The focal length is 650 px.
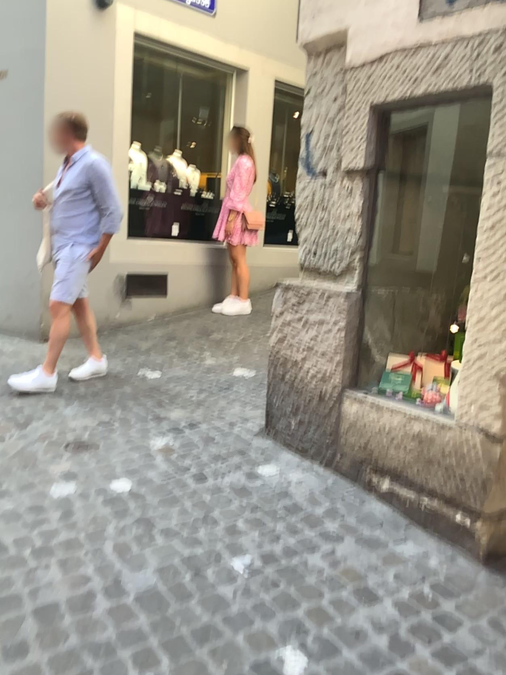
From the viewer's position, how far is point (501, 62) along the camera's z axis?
228 cm

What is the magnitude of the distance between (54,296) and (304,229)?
5.79 ft

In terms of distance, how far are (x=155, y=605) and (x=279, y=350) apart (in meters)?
1.56

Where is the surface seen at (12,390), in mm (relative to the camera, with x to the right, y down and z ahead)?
(-1506, 332, 4043)

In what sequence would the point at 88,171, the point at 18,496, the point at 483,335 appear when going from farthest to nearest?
the point at 88,171
the point at 18,496
the point at 483,335

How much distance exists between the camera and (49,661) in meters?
1.79

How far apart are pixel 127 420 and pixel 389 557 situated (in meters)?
1.73

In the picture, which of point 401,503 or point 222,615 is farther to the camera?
point 401,503

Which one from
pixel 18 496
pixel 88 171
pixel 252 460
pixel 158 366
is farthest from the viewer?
pixel 158 366

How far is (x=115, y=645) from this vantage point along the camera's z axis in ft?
6.11

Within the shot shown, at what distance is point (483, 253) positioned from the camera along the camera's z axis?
236 cm

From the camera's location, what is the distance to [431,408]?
116 inches

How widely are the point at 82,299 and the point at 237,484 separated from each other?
6.31 ft

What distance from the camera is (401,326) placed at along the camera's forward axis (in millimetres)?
3104

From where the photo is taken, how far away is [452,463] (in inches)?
98.2

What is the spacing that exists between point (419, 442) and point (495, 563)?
53cm

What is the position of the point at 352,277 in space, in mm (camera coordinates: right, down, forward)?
(457, -272, 2961)

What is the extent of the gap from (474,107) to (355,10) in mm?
670

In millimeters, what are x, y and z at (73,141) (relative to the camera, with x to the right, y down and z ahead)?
(-1122, -1223, 4036)

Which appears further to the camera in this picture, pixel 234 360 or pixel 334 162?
pixel 234 360

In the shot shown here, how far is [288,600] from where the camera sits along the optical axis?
84.3 inches

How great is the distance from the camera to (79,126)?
4.05m

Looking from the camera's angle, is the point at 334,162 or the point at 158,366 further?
the point at 158,366
